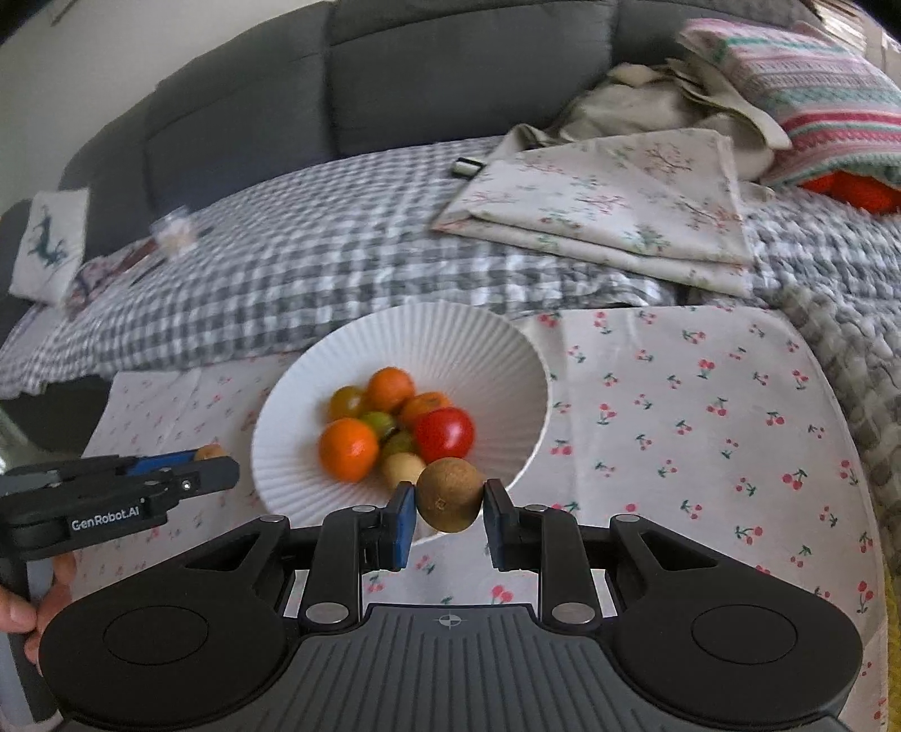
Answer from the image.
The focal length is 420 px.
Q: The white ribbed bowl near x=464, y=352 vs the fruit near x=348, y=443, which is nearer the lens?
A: The fruit, by the look of it.
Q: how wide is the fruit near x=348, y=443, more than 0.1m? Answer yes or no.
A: No
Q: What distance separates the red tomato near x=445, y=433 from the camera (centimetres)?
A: 25.1cm.
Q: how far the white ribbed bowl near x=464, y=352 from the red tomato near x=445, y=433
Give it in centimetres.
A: I'd say 9.0cm.
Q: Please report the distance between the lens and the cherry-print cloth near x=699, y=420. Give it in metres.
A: It's roughly 0.250m from the lens.
